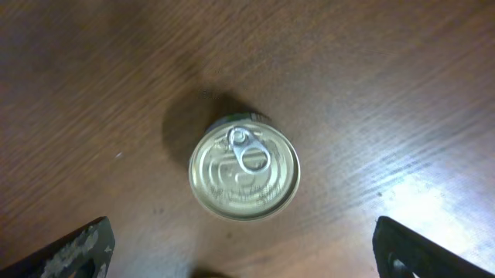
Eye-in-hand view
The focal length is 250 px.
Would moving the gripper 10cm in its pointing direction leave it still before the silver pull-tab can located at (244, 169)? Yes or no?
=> no
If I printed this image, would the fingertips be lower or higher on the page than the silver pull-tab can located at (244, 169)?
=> lower
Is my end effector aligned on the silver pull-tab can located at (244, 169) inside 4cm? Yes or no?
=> yes
